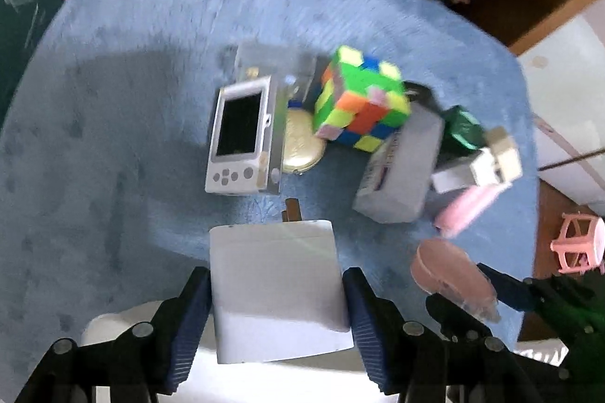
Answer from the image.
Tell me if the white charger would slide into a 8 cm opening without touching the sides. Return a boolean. True
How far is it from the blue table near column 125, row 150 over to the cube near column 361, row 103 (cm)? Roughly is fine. 21 cm
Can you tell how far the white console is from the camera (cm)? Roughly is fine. 22 cm
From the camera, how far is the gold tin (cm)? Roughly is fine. 24 cm
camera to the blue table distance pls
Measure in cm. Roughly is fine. 24 cm
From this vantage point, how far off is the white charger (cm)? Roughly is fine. 11 cm
